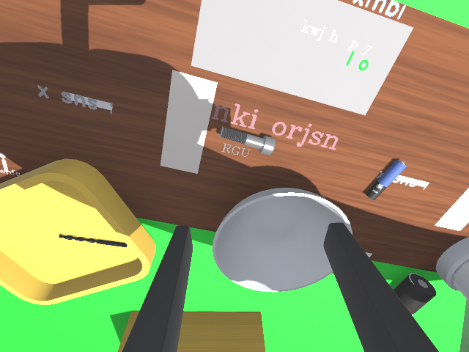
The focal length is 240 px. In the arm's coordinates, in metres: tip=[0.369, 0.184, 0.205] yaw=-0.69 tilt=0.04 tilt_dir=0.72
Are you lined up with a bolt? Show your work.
Bolt: at (250, 140)
Going straight down, the gripper lands at: (242, 128)
Error right in the image ≈ 0.005 m
Error up in the image ≈ -0.006 m
Image right, in the arm's axes = (cos(yaw), sin(yaw)) = (cos(-0.69), sin(-0.69)) = (0.771, -0.637)
Image up, in the arm's axes = (-sin(yaw), cos(yaw)) = (0.637, 0.771)
Move = error right · image right + error up · image up = 0.005 · (0.771, -0.637) + (-0.006) · (0.637, 0.771) = (0.000, -0.008) m
New position = tip + move = (0.369, 0.184) + (0.000, -0.008) = (0.369, 0.176) m
Length of the move = √(0.000² + (-0.008)²) = 0.008 m
Lined up (within 0.02 m)? 0.008 < 0.02, so yes
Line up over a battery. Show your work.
Battery: at (386, 179)
Going straight down, the gripper lands at: (242, 128)
Error right in the image ≈ 0.138 m
Error up in the image ≈ -0.051 m
Image right, in the arm's axes = (cos(yaw), sin(yaw)) = (cos(-0.69), sin(-0.69)) = (0.771, -0.637)
Image up, in the arm's axes = (-sin(yaw), cos(yaw)) = (0.637, 0.771)
Move = error right · image right + error up · image up = 0.138 · (0.771, -0.637) + (-0.051) · (0.637, 0.771) = (0.074, -0.127) m
New position = tip + move = (0.369, 0.184) + (0.074, -0.127) = (0.443, 0.057) m
Length of the move = √(0.074² + (-0.127)²) = 0.147 m
Lined up already (within 0.02 m)? 0.147 ≥ 0.02, so no
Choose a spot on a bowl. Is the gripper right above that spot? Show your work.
Bowl: at (276, 240)
Going straight down, the gripper lands at: (242, 128)
Error right in the image ≈ 0.039 m
Error up in the image ≈ -0.134 m
Image right, in the arm's axes = (cos(yaw), sin(yaw)) = (cos(-0.69), sin(-0.69)) = (0.771, -0.637)
Image up, in the arm's axes = (-sin(yaw), cos(yaw)) = (0.637, 0.771)
Move = error right · image right + error up · image up = 0.039 · (0.771, -0.637) + (-0.134) · (0.637, 0.771) = (-0.055, -0.128) m
New position = tip + move = (0.369, 0.184) + (-0.055, -0.128) = (0.314, 0.056) m
Length of the move = √((-0.055)² + (-0.128)²) = 0.139 m
Lined up (within 0.02 m)? 0.139 ≥ 0.02, so no
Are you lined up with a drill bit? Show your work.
Drill bit: at (94, 240)
Going straight down, the gripper lands at: (242, 128)
Error right in the image ≈ -0.167 m
Error up in the image ≈ -0.125 m
Image right, in the arm's axes = (cos(yaw), sin(yaw)) = (cos(-0.69), sin(-0.69)) = (0.771, -0.637)
Image up, in the arm's axes = (-sin(yaw), cos(yaw)) = (0.637, 0.771)
Move = error right · image right + error up · image up = -0.167 · (0.771, -0.637) + (-0.125) · (0.637, 0.771) = (-0.208, 0.010) m
New position = tip + move = (0.369, 0.184) + (-0.208, 0.010) = (0.161, 0.194) m
Length of the move = √((-0.208)² + 0.010²) = 0.208 m
Lined up (within 0.02 m)? 0.208 ≥ 0.02, so no
